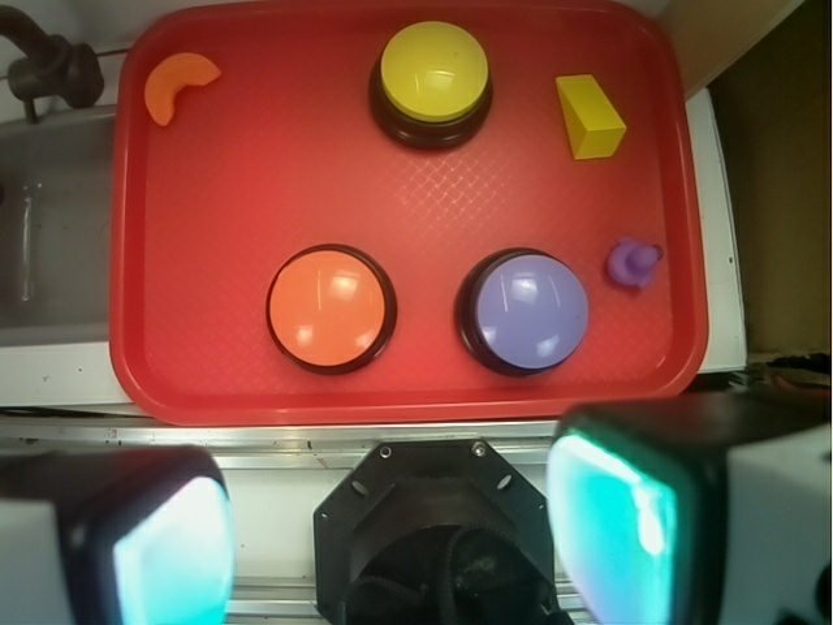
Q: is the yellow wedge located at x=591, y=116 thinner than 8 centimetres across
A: yes
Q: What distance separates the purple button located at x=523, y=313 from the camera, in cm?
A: The depth is 26.5 centimetres.
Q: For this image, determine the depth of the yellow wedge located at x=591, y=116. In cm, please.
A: It's about 29.1 centimetres away.
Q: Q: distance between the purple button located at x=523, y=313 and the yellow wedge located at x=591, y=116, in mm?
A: It comes to 152 millimetres.
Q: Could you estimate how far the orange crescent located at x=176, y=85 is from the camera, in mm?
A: It's roughly 307 millimetres from the lens.
